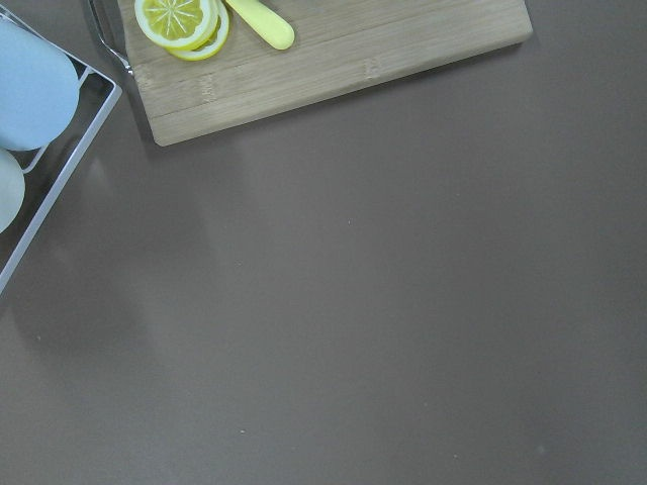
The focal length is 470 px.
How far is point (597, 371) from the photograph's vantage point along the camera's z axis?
42.3cm

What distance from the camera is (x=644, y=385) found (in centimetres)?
42.6

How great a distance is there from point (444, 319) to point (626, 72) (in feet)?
0.905

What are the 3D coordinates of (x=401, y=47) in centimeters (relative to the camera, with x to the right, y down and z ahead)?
(6.4, -16.3, 38.9)

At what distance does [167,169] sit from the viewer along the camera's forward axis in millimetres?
395

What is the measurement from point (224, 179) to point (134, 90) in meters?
0.104

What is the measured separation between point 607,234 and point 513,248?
87 mm

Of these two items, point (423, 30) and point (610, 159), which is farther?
point (610, 159)

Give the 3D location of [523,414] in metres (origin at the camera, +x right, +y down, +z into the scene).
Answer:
(0.178, 0.152, 0.419)

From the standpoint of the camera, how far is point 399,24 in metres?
0.389

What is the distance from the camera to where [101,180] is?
39.2 cm

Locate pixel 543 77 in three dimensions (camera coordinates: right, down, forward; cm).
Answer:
(19.3, -14.8, 41.4)

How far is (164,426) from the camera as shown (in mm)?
399

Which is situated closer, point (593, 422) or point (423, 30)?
point (423, 30)

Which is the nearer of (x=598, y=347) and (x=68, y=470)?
(x=68, y=470)

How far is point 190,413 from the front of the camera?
40.0cm

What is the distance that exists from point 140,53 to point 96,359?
25.4 centimetres

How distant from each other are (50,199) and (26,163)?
0.111 ft

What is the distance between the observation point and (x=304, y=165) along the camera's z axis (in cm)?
40.2

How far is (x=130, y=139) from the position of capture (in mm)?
392

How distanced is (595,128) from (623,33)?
0.293 feet
